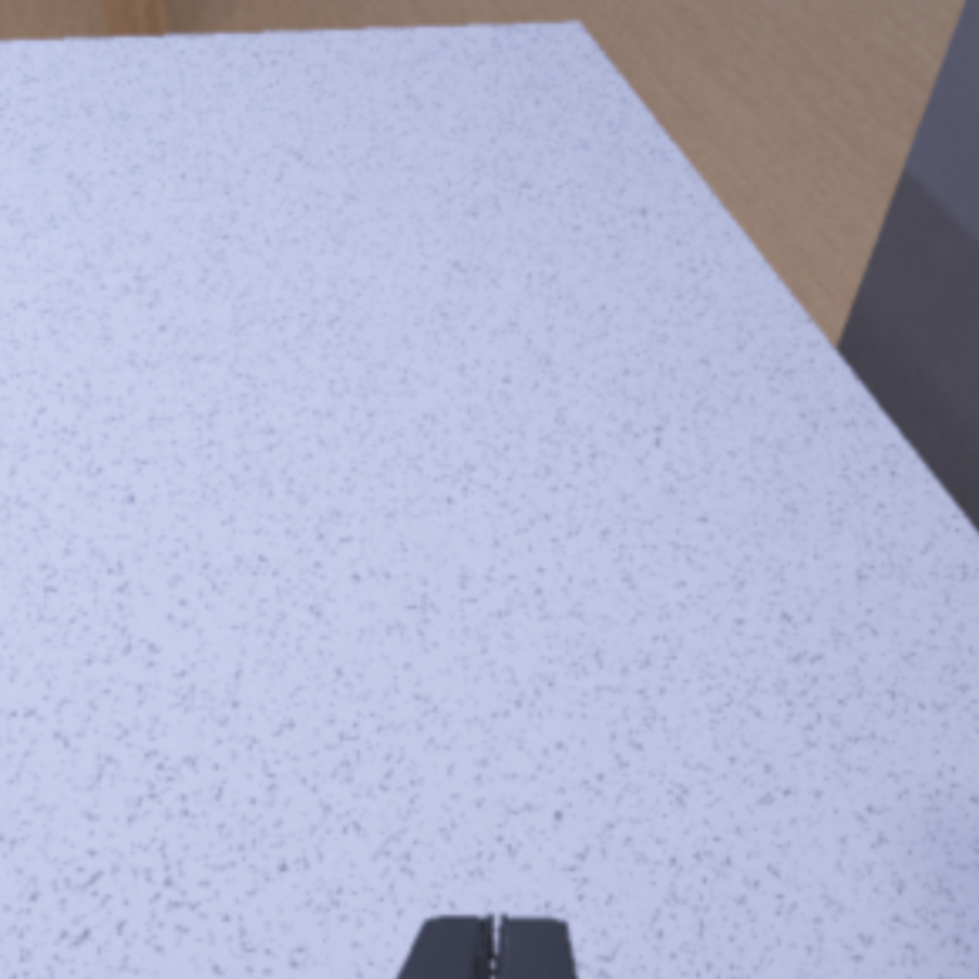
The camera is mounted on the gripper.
Operator: I need to point straight at the surface at x=169, y=307. How much left/right, how much up/down in metres?
Robot: 0.148 meters left, 0.000 meters up
Operator: Distance from the end of the fingers to the surface at x=311, y=529, please. I need it in metres.
Robot: 0.231 meters
Operator: Where is the surface at x=277, y=533 left-right relative to the gripper fingers, and how far in metres?
Robot: 0.088 meters left
Operator: From the tips of the fingers, how far forward along the approach axis is the surface at x=169, y=307 in metres?
Robot: 0.299 meters
